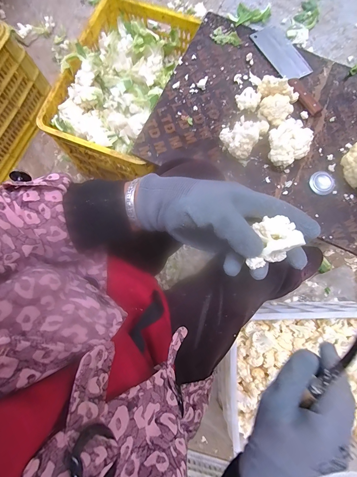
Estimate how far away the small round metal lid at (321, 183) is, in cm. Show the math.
Edge pixels: (308, 183), (335, 183)
Physical size ≈ 7.0 cm
Size in the image = 335 − 308 = 27 px
Focal length ≈ 250 px
Distance = focal length × physical size ÷ size in the image = 250 × 7.0 ÷ 27 = 64.8 cm
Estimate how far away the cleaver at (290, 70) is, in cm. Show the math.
Edge pixels: (259, 30), (321, 110)
Physical size ≈ 29.1 cm
Size in the image = √((321 − 259)² + (110 − 30)²) = 101 px
Distance = focal length × physical size ÷ size in the image = 250 × 29.1 ÷ 101 = 72.0 cm
